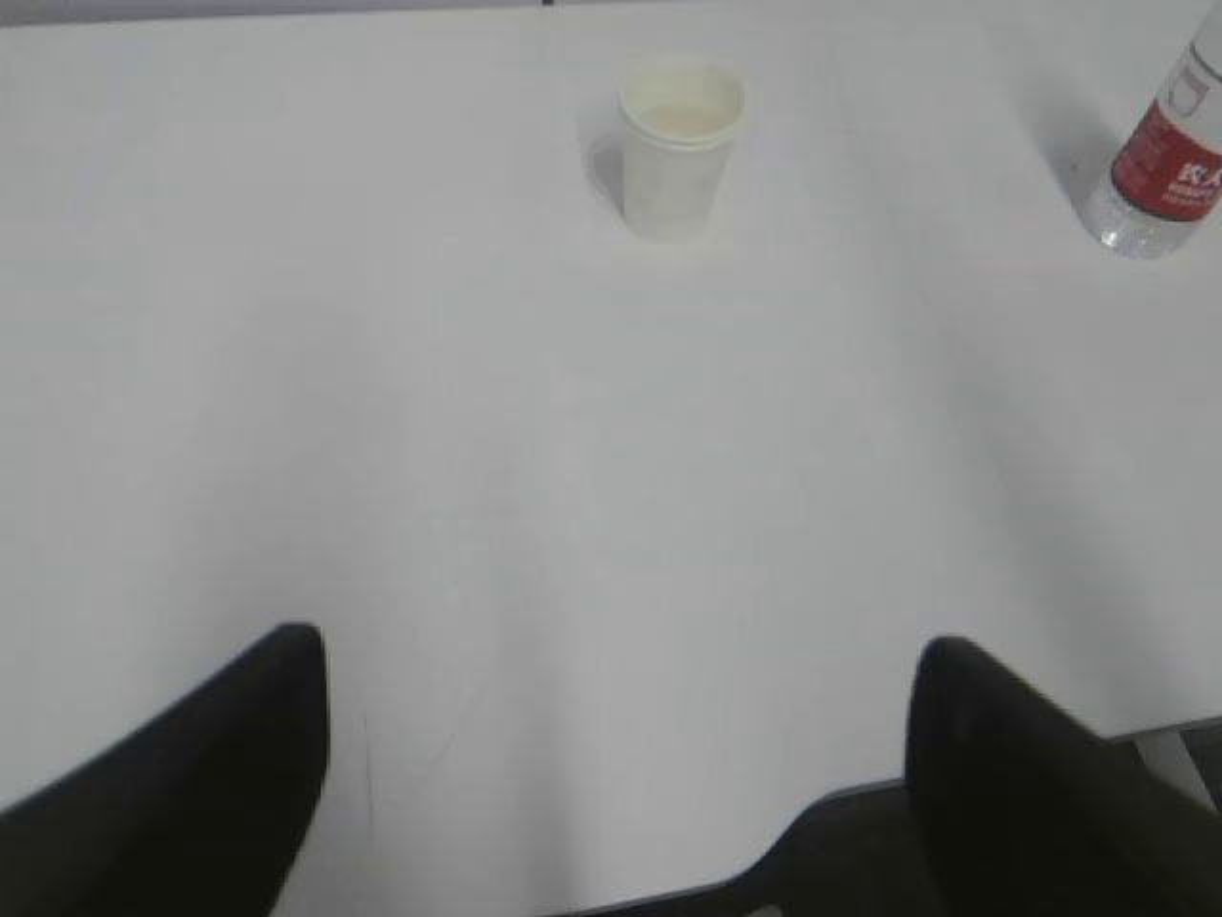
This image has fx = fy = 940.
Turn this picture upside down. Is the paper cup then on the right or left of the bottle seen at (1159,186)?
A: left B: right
B
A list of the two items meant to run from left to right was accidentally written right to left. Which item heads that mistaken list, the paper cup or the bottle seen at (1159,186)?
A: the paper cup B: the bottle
B
